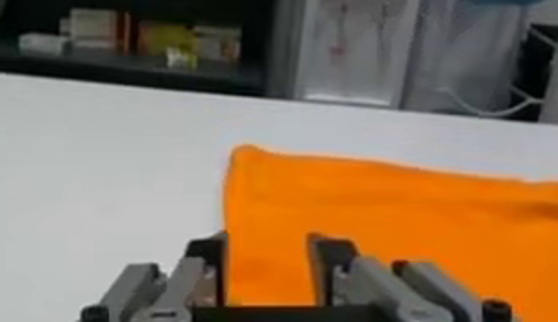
**Question:** From pixel [50, 28], how far is pixel [355, 87]? Use centimetres.
**Answer:** Straight-line distance, pixel [50, 28] to pixel [355, 87]: 99 cm.

**Question:** If you stretched a string from pixel [514, 13] straight to pixel [400, 60], how long would it be? Use centimetres.
**Answer:** The distance of pixel [514, 13] from pixel [400, 60] is about 59 cm.

**Question:** Tell me the distance from the viewpoint to pixel [418, 93]. Use centimetres.
**Answer:** Along the camera's viewing axis, pixel [418, 93] is 194 cm out.

**Question:** Which of pixel [165, 260] and pixel [50, 28] is the camera farther from?
**Answer:** Of pixel [165, 260] and pixel [50, 28], the more distant from the viewpoint is pixel [50, 28].

**Question:** Where along the depth axis is pixel [398, 41], counting from the camera? Use centimetres.
**Answer:** Pixel [398, 41] has a depth from the camera of 163 cm.

